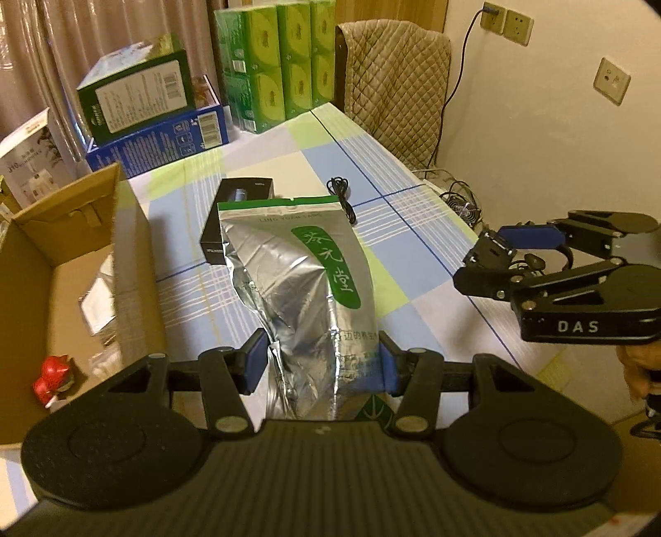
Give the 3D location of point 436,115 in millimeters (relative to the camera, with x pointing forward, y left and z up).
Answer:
(898, -381, 489)

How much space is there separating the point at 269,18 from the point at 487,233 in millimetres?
517

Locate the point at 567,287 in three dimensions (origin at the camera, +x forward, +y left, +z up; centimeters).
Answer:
(11.4, -11.9, -1.3)

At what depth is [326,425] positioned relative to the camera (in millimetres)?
61

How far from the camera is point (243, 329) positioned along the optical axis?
0.338 meters

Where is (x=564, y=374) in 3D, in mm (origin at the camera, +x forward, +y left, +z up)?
(288, -316, -148)

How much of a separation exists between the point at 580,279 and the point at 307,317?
135 millimetres

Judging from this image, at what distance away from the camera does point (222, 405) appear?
67mm

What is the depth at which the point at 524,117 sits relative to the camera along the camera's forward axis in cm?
65.7

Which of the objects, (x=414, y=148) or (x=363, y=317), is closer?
(x=363, y=317)

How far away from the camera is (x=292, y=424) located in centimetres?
6.1

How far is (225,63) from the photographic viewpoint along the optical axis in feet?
1.590

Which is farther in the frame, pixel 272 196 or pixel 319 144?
pixel 319 144

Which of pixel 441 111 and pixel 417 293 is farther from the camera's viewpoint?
pixel 441 111

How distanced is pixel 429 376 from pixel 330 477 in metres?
0.048

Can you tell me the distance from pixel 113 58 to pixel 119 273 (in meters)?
0.530

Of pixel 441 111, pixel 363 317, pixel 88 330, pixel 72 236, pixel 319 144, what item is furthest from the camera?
pixel 441 111

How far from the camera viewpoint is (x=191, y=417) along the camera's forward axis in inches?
10.44

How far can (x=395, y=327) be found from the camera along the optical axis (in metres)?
0.343

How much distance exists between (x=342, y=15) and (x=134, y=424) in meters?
0.857

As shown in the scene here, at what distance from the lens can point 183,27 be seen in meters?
0.992

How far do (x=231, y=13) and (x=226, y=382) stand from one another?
0.574m

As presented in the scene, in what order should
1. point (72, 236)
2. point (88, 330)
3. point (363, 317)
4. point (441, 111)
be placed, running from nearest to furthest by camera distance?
1. point (363, 317)
2. point (88, 330)
3. point (72, 236)
4. point (441, 111)
